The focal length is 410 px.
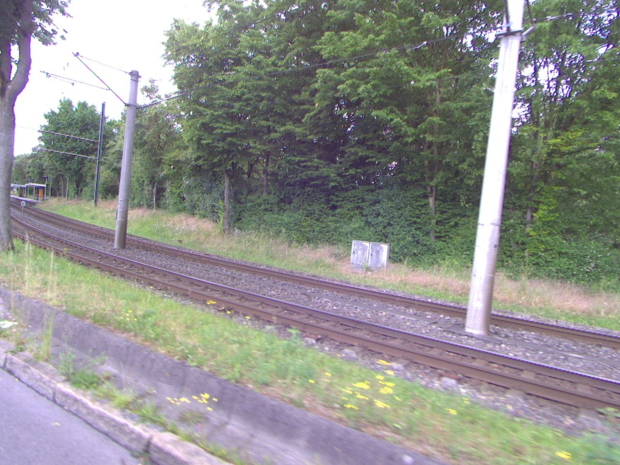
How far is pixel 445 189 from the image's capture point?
17.3m

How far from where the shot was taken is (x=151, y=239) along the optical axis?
2369 centimetres

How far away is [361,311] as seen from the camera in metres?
8.79

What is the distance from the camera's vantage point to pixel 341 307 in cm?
901

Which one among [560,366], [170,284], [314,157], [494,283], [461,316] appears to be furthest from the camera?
[314,157]

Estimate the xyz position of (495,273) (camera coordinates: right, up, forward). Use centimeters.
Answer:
(349, -75, 775)

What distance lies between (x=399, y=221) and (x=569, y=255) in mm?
6500

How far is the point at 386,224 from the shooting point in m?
18.7

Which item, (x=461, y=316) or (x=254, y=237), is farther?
(x=254, y=237)

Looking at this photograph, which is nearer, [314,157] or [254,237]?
[314,157]

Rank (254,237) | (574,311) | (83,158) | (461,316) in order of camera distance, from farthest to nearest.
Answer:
(83,158), (254,237), (574,311), (461,316)

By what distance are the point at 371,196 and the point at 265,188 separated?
6.91 meters

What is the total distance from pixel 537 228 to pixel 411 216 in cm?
489

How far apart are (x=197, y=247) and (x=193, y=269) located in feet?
29.1

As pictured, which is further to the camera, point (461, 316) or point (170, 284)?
point (170, 284)

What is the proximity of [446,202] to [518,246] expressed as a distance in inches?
135

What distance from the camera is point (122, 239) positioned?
16.5 meters

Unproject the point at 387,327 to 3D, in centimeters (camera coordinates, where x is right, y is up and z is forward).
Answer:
(147, -174, 782)

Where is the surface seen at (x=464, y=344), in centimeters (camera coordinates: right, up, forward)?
(267, -186, 710)

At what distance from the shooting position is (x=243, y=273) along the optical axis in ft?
41.4

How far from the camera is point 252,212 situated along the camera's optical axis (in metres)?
24.3

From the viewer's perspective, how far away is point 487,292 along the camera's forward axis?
770 cm

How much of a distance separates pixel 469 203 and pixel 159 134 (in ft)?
80.1
